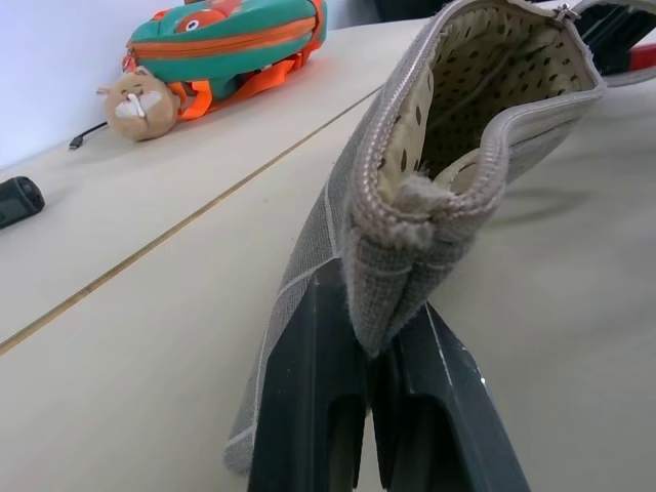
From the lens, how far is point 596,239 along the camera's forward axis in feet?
0.531

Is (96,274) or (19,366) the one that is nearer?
(19,366)

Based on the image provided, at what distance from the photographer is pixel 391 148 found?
66mm

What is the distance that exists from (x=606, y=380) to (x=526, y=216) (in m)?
0.087

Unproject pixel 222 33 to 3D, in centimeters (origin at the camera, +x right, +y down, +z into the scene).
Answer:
(-10.6, -22.6, 42.2)

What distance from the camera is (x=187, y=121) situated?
0.470m

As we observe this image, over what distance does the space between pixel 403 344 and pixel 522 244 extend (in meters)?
0.129

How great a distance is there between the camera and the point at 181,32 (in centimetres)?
42.9

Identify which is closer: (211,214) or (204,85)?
(211,214)

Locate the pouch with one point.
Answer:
(451,132)

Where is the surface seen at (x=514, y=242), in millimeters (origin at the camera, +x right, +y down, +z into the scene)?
(81, -2, 172)

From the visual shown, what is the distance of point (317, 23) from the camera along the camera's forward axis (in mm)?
487

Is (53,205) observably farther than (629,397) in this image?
Yes

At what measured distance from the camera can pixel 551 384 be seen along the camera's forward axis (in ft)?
0.388

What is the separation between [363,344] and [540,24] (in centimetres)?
13.3

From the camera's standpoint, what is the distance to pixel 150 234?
26.9 cm

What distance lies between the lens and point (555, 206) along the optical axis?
185 millimetres

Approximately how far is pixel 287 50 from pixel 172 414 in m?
0.425
